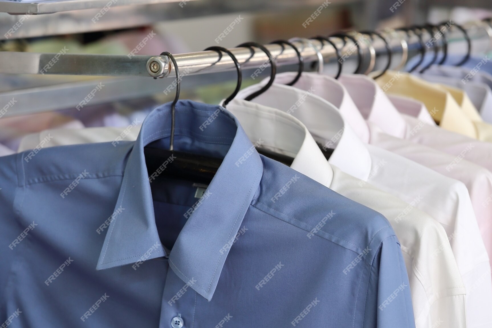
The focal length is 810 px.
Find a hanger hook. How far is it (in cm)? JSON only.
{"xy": [176, 97], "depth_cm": 92.2}
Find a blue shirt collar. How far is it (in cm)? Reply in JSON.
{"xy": [206, 218], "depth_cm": 86.4}
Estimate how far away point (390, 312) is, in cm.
80.2
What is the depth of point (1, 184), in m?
0.974
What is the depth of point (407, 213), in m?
0.866
